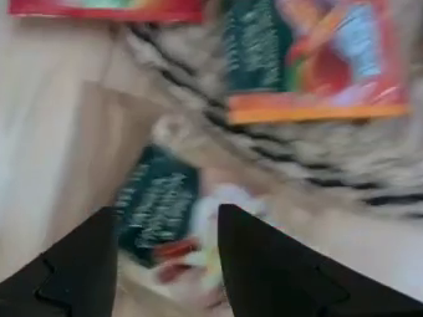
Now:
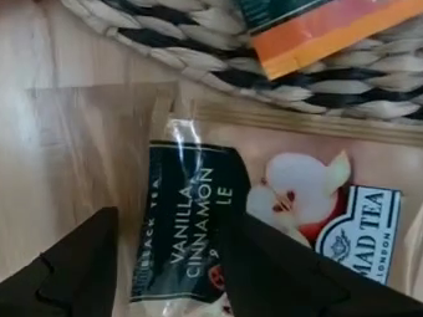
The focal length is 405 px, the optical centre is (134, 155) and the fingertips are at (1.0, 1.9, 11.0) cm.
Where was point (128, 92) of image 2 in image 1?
[145, 106]
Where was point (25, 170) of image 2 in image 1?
[59, 129]
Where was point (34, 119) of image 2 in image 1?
[79, 100]
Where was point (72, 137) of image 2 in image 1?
[99, 120]
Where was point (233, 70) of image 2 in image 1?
[213, 113]
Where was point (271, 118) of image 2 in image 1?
[226, 160]
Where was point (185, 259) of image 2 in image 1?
[144, 228]
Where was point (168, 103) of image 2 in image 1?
[167, 122]
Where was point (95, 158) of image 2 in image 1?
[108, 138]
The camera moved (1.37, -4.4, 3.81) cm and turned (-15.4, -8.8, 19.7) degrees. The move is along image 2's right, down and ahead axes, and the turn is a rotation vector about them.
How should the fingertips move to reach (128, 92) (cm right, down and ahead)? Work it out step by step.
In image 1: (145, 106)
Lens distortion: small
Corrected for the turn = (145, 106) rotated by (15.4, 8.8, -19.7) degrees = (172, -23)
Disparity in y = -23 - 92 = -115 px
Pixels from centre = -23 - 155 = -178 px
Depth = (focal length * move down - pixels from centre * move ahead) / disparity = (405 * (-4.4) - (-178) * 3.81) / (-115) = (-1782 - (-678.18)) / (-115) = -1103.82 / (-115) = 9.6 cm
Right of the camera = (x - centre x) * depth / focal length = (128 - 134) * 9.6 / 405 = -0.1 cm
Down from the camera = (y - centre y) * depth / focal length = (92 - 155) * 9.6 / 405 = -1.5 cm
Offset = (right, down, depth) - fingertips = (-0.1, -1.5, 9.6) - (1.0, 1.9, 11.0) = (-1.1, -3.4, -1.4) cm
Between the fingers? no
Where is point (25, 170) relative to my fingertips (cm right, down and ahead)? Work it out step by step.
In image 1: (59, 129)
Lens distortion: small
Corrected for the turn = (59, 129) rotated by (15.4, 8.8, -19.7) degrees = (96, 36)
Disparity in y = 36 - 170 = -134 px
Pixels from centre = 36 - 155 = -119 px
Depth = (focal length * move down - pixels from centre * move ahead) / disparity = (405 * (-4.4) - (-119) * 3.81) / (-134) = (-1782 - (-453.39)) / (-134) = -1328.61 / (-134) = 9.9 cm
Right of the camera = (x - centre x) * depth / focal length = (25 - 134) * 9.9 / 405 = -2.7 cm
Down from the camera = (y - centre y) * depth / focal length = (170 - 155) * 9.9 / 405 = 0.4 cm
Offset = (right, down, depth) - fingertips = (-2.7, 0.4, 9.9) - (1.0, 1.9, 11.0) = (-3.7, -1.5, -1.1) cm
Between the fingers? maybe
